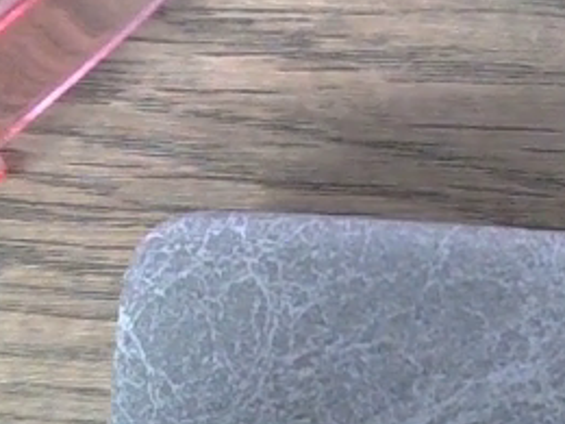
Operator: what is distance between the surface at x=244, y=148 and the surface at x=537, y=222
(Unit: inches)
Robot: About 1.8 in
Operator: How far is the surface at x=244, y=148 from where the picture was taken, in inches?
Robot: About 5.1 in
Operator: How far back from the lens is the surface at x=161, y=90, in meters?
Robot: About 0.135 m
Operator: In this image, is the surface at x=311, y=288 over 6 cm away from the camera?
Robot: Yes
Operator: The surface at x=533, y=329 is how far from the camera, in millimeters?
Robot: About 79 mm
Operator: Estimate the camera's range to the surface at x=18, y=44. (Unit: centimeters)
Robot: About 10.7 cm
